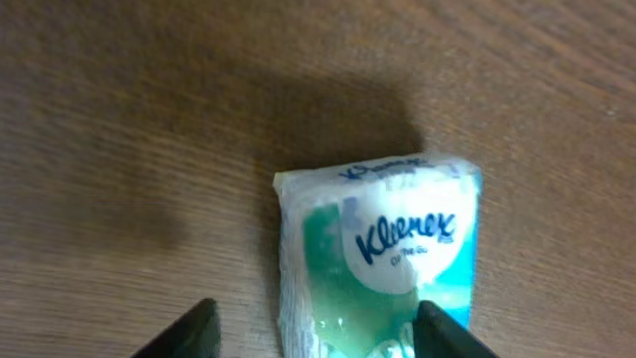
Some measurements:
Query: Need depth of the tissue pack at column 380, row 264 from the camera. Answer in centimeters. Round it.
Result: around 9 centimeters
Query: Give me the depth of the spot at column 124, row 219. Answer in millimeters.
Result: around 104 millimeters
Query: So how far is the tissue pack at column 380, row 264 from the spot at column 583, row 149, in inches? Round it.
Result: around 4 inches
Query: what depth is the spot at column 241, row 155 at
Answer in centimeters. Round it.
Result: around 11 centimeters
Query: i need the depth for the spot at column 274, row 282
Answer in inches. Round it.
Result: around 5 inches
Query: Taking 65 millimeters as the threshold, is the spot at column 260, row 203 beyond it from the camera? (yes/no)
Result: yes
